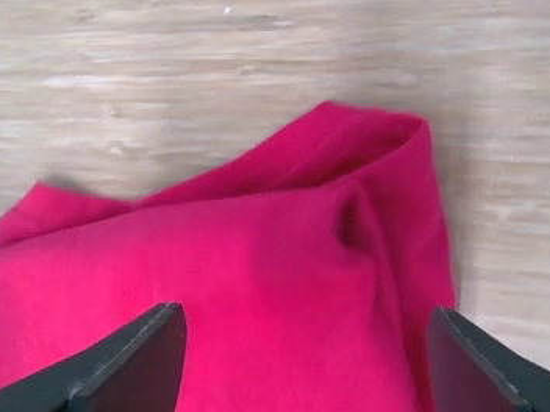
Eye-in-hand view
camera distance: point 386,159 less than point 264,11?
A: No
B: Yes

B: Yes

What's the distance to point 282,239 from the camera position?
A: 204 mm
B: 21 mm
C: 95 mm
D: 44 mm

A: 204 mm

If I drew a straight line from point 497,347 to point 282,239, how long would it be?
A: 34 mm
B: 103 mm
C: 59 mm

B: 103 mm

